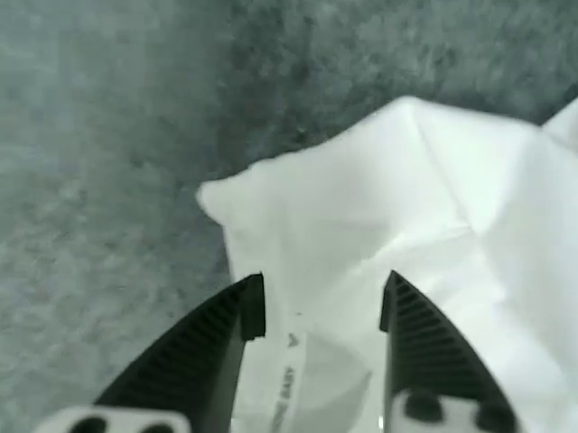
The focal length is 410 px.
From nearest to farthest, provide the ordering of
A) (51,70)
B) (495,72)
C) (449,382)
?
(449,382)
(495,72)
(51,70)

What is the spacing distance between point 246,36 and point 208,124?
0.04m

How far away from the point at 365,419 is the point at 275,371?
0.118 ft

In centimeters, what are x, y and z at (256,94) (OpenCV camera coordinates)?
(-1.2, -4.7, 15.7)

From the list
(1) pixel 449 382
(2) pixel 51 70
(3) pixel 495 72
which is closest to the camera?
(1) pixel 449 382

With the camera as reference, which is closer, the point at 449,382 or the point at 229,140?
the point at 449,382

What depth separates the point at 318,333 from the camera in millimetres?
148

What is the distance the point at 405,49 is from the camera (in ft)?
0.49

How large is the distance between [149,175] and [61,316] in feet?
0.23

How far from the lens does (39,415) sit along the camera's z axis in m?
0.17

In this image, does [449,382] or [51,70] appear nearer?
[449,382]

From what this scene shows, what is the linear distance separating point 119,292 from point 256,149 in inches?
3.19

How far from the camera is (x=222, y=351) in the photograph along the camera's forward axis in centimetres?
9.7

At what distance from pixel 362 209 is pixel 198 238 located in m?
0.07

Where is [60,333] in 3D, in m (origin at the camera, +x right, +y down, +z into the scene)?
(-0.096, 0.049, 0.172)

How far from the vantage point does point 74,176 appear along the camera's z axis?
168mm

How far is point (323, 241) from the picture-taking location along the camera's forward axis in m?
0.15

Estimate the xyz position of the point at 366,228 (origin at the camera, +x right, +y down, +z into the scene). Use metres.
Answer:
(0.028, 0.004, 0.144)

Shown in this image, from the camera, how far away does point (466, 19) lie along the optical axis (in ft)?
0.48

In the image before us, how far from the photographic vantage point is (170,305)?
165 mm

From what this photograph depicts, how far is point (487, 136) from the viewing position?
0.407ft

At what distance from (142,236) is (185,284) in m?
0.03
